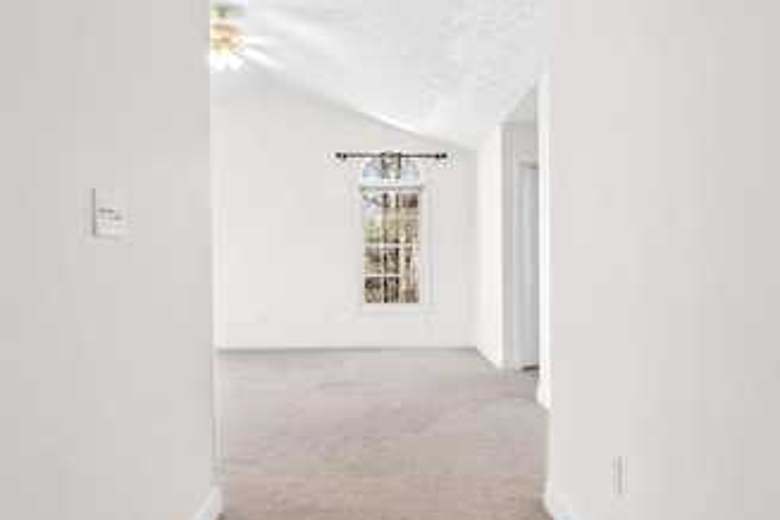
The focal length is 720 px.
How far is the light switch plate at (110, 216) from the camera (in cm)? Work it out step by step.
Edges: (108, 191), (108, 238)
Real size ≈ 11.4 cm
Size in the image = 238 - 191 = 47 px
Distance from the camera = focal length * real size / size in the image = 720 * 11.4 / 47 = 174.6 cm
